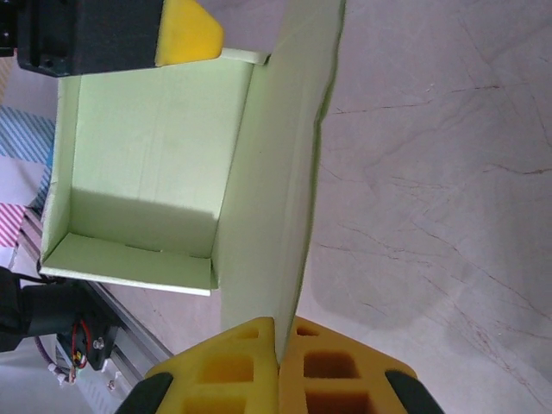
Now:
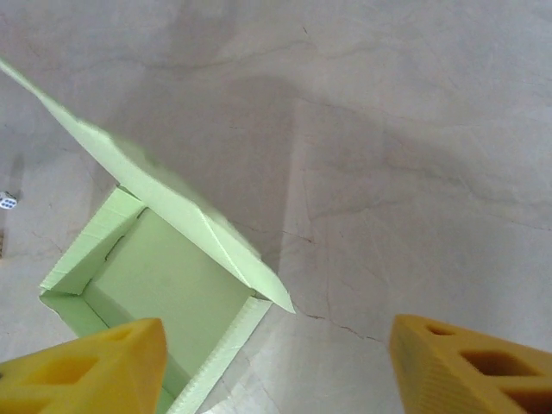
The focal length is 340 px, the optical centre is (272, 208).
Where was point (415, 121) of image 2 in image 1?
out of view
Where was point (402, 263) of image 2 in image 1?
out of view
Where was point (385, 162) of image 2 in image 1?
out of view
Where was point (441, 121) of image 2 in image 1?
out of view
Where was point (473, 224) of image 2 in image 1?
out of view
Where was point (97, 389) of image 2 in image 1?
on the gripper
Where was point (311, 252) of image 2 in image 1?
[504, 98]
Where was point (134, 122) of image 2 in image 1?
hidden
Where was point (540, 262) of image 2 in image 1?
out of view
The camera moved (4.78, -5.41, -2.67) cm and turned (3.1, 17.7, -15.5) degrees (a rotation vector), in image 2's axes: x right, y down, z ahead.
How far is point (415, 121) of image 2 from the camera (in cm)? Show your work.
In image 1: out of view, so can't triangulate
Depth by eye ≈ 25.7 cm
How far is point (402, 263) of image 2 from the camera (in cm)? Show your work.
In image 1: out of view, so can't triangulate
Depth by eye ≈ 22.9 cm
